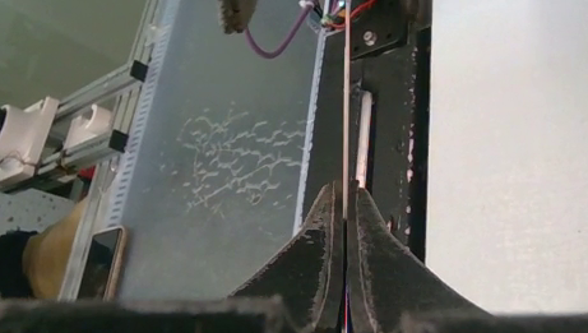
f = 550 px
Q: Please report the distance between the lens and the surface at (560, 51).
A) 39.4 cm
B) 24.5 cm
C) 63.3 cm
D) 101.6 cm
A: A)
Q: What's the distance from my viewpoint to the surface at (313, 121)?
A) 5.4 cm
B) 25.7 cm
C) 56.1 cm
D) 11.8 cm
A: C)
Q: Camera-to-surface at (518, 264) range?
A) 36.4 cm
B) 21.4 cm
A: A)
